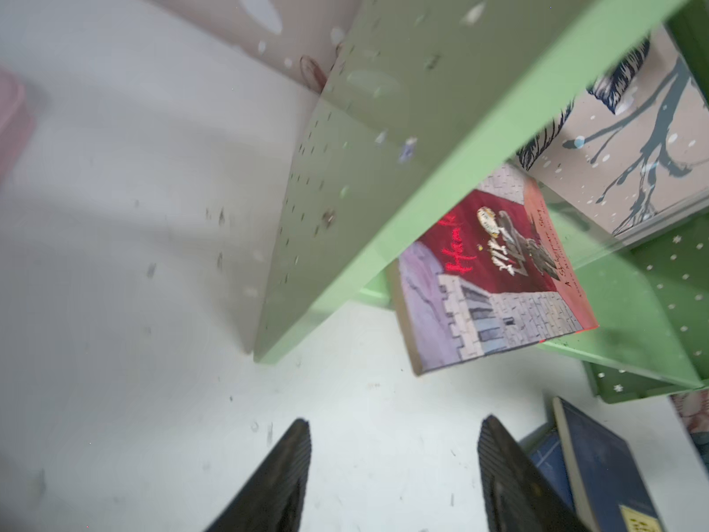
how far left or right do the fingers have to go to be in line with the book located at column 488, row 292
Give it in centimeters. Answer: For the fingers to line up with the book located at column 488, row 292, the hand should shift 5.2cm right.
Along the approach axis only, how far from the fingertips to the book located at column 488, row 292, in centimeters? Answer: Depth-wise, along the approach, the book located at column 488, row 292 lies in front of the fingers by 7.7cm.
